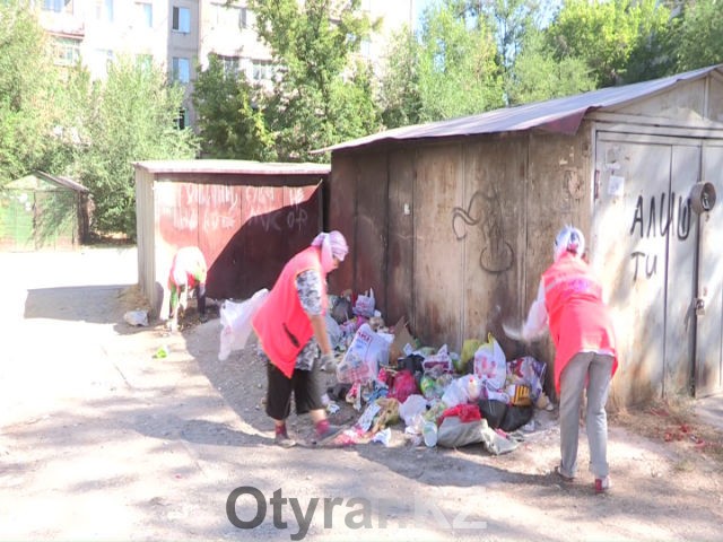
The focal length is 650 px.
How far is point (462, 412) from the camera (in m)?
5.08
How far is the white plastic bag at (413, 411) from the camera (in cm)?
552.0
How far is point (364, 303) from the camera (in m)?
8.11
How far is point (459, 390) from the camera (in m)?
5.34
